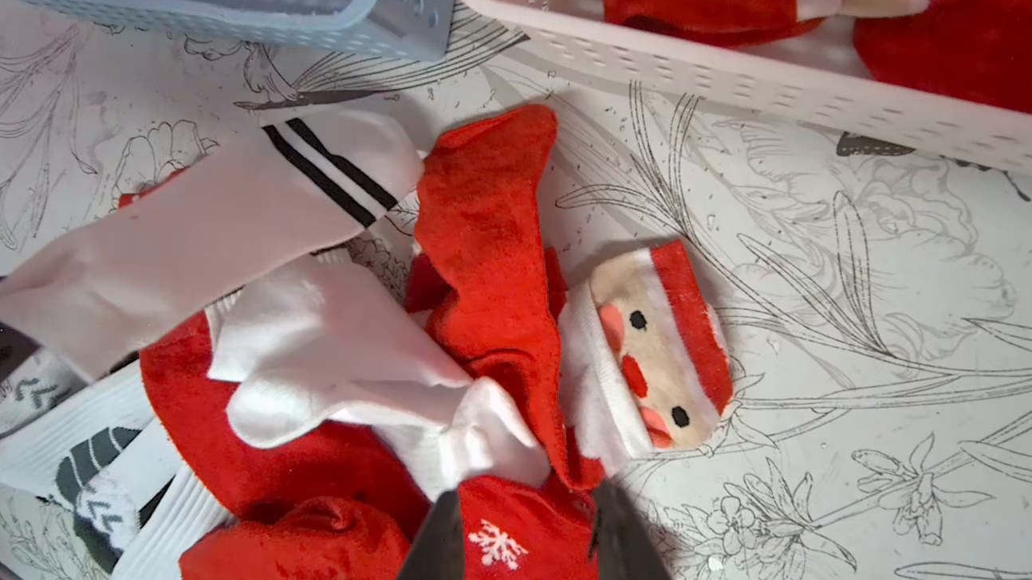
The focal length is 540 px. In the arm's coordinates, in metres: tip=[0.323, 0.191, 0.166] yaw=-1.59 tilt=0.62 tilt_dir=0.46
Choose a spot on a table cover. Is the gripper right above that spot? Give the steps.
Table cover: at (937, 412)
Where the gripper would land: (631, 376)
Error right in the image ≈ 0.114 m
Error up in the image ≈ -0.012 m
Image right, in the arm's axes = (cos(yaw), sin(yaw)) = (cos(-1.59), sin(-1.59)) = (-0.019, -1.000)
Image up, in the arm's axes = (-sin(yaw), cos(yaw)) = (1.000, -0.019)
Move = error right × image right + error up × image up = 0.114 × (-0.019, -1.000) + (-0.012) × (1.000, -0.019) = (-0.014, -0.114) m
New position = tip + move = (0.323, 0.191) + (-0.014, -0.114) = (0.309, 0.077) m
Distance to move = √((-0.014)² + (-0.114)²) = 0.115 m
Lined up (within 0.02 m)? 0.115 ≥ 0.02, so no
